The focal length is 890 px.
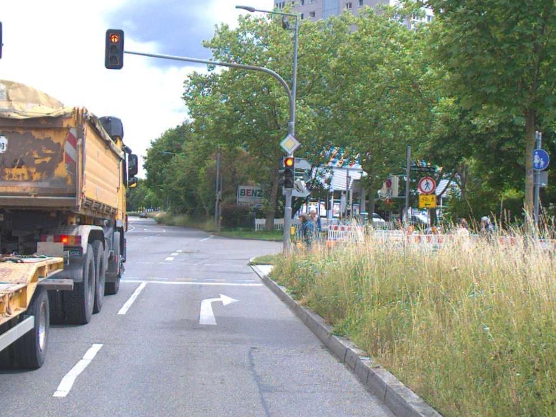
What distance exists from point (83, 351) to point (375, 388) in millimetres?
3462

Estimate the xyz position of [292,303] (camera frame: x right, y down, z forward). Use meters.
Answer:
(0.24, 1.58, 15.70)

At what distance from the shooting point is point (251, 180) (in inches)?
2744

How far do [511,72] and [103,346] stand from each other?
245 inches

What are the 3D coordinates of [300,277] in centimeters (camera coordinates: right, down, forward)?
(39, 113, 1546)

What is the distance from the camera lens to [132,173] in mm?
17772

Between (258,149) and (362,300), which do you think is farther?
(258,149)

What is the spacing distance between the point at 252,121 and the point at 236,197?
14.1m

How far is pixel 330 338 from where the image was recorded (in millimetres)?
11115

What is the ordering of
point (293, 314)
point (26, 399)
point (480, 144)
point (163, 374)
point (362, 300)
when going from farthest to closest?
point (480, 144) → point (293, 314) → point (362, 300) → point (163, 374) → point (26, 399)

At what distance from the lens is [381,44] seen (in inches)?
2553

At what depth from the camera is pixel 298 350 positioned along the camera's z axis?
10.4 metres

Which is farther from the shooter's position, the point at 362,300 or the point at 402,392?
the point at 362,300

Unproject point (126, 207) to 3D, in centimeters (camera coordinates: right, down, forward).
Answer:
(-293, -2, 1719)

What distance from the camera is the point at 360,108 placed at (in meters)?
61.9

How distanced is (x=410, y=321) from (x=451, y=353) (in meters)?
1.53

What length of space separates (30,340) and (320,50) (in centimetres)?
5208

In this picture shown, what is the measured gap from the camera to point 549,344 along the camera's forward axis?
6.35 meters

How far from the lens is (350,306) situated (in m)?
11.2

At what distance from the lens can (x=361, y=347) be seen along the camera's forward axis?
31.3 feet

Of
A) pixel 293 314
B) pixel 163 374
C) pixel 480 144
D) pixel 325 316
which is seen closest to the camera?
pixel 163 374

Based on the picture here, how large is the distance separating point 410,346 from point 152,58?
17.8 meters
